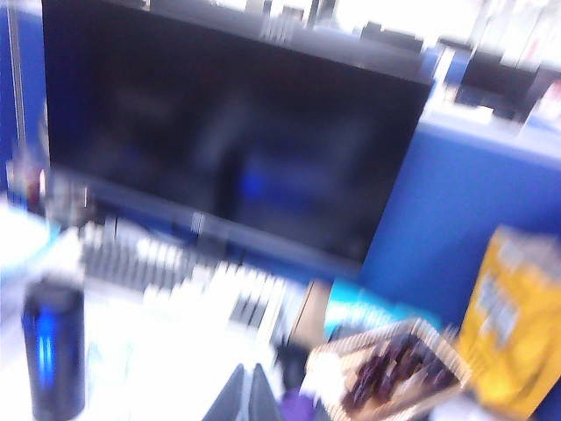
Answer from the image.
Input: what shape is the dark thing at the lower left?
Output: an upright cylinder
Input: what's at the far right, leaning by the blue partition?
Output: a yellow bag or packet
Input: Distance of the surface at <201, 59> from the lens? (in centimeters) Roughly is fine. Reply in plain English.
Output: Close to 60 cm.
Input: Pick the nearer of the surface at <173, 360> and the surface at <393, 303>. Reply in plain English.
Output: Closer: the surface at <173, 360>
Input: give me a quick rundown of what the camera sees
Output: A blurry, overexposed view of a white desk against a blue partition, with a wide black screen across the back. Keyboards and a dark cylinder are on the left, and a basket and a yellow bag are on the right. The tips of a dark gripper show at the bottom edge.
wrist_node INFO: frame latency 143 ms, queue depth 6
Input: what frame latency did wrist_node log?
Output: The logged frame latency was 143 ms.
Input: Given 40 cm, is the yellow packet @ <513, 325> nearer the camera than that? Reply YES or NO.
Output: NO
